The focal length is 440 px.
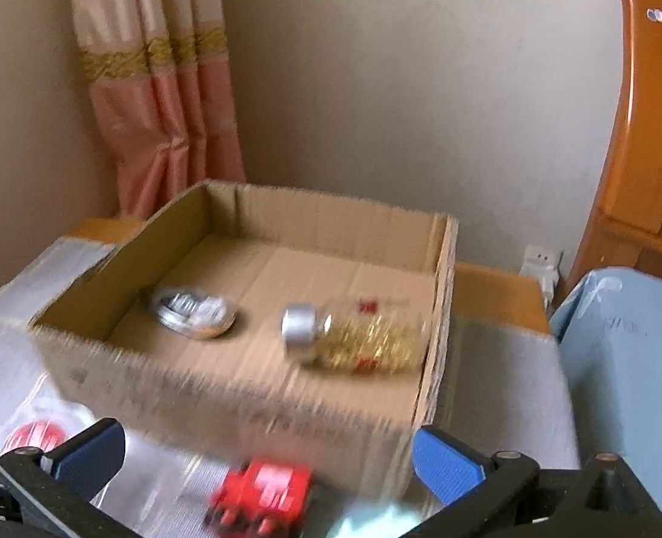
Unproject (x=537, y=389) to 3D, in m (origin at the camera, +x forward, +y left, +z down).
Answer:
(0.324, -0.168, 0.091)

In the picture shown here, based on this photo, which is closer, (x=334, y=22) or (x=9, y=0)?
(x=9, y=0)

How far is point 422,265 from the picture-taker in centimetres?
42.6

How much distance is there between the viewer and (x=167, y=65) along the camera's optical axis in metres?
0.614

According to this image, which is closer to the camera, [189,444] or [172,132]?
[189,444]

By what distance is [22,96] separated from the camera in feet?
1.801

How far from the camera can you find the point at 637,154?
22.82 inches

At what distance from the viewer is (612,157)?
621 mm

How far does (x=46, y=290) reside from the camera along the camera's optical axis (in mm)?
390

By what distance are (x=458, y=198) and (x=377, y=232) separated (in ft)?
1.867

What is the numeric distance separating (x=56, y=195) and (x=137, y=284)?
46.4cm

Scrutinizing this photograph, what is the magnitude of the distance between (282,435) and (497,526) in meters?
0.169

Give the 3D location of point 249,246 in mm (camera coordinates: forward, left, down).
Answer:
(450, 81, -23)

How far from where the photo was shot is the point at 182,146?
701 millimetres

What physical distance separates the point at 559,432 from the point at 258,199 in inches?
13.35

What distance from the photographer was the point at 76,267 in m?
0.427

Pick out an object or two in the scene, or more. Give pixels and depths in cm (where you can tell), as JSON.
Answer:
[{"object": "wall socket", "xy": [542, 259], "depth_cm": 92.3}, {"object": "red toy car", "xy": [265, 502], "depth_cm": 21.3}, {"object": "open cardboard box", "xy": [238, 402], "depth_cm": 21.6}, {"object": "red cap", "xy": [36, 435], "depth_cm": 21.8}, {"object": "clear pill bottle", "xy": [353, 339]}, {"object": "grey correction-tape dispenser", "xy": [193, 313], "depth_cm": 33.3}]

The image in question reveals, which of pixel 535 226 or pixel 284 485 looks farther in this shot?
pixel 535 226
